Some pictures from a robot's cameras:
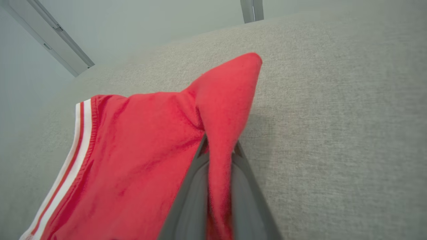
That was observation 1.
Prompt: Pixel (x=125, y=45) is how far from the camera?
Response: 78.3 cm.

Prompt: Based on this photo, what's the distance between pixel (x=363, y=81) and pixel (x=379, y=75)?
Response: 1.5 cm.

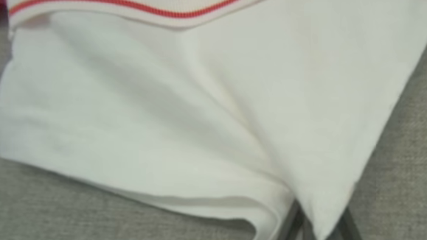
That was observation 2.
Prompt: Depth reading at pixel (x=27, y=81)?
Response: 15.7 cm.

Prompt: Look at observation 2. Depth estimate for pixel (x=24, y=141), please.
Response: 14.4 cm.

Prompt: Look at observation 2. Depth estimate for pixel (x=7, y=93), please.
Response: 15.7 cm.

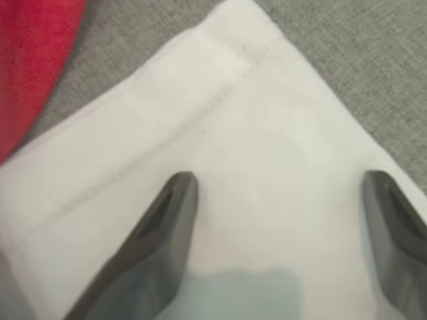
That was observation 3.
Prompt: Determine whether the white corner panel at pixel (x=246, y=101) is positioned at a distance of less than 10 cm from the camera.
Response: No.

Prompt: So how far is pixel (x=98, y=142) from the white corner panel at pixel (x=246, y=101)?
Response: 4.3 cm.

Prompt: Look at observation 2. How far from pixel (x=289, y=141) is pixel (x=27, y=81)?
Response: 10.6 cm.

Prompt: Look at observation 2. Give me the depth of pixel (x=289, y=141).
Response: 10.2 cm.

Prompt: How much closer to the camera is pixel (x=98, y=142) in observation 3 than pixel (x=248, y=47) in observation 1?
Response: 11.0 cm.

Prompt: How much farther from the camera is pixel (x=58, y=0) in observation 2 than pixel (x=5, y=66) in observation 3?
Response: 4.6 cm.

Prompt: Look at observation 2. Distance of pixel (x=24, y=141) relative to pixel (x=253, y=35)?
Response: 8.8 cm.

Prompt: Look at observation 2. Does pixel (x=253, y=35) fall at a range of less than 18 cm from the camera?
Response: Yes.

